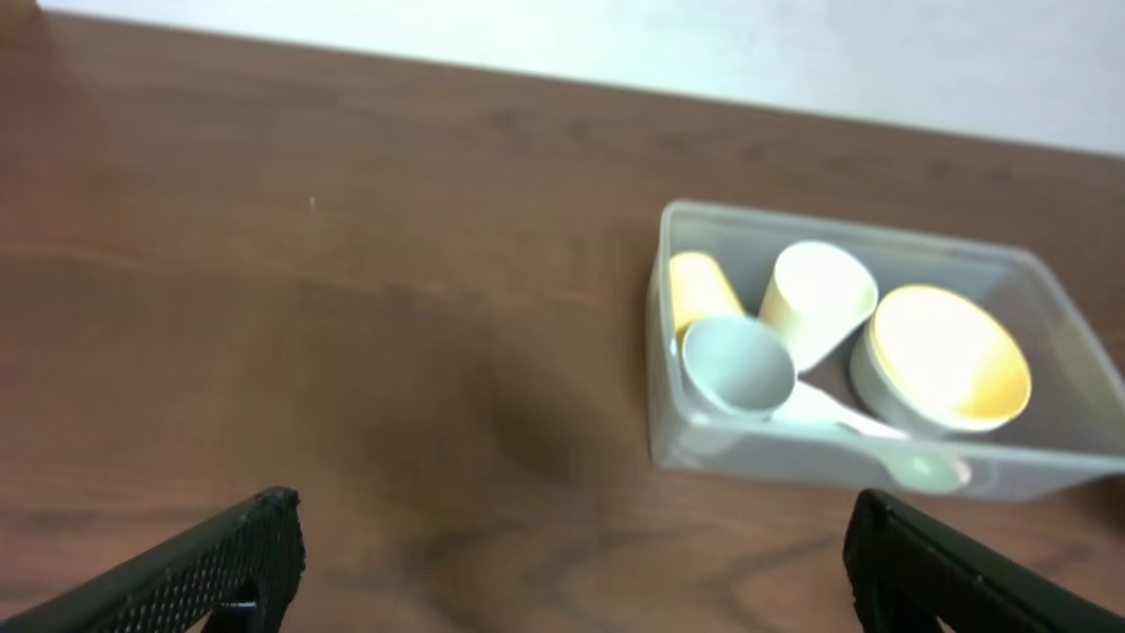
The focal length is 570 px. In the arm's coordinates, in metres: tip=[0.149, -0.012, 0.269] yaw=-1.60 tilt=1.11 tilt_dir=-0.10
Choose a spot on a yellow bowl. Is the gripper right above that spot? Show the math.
Yellow bowl: pixel (951, 361)
Spot straight below the gripper: below the image
Offset right in the image ≈ 0.331 m
Offset up in the image ≈ 0.208 m
Image right, in the arm's axes = (cos(yaw), sin(yaw)) = (cos(-1.60), sin(-1.60)) = (-0.029, -1.000)
Image up, in the arm's axes = (-sin(yaw), cos(yaw)) = (1.000, -0.029)
Move = offset right · image right + offset up · image up = 0.331 · (-0.029, -1.000) + 0.208 · (1.000, -0.029) = (0.198, -0.337) m
Target = tip + move = (0.149, -0.012) + (0.198, -0.337) = (0.347, -0.349) m
Length of the move = √(0.198² + (-0.337)²) = 0.391 m
Lined up (within 0.02 m)? 0.391 ≥ 0.02, so no
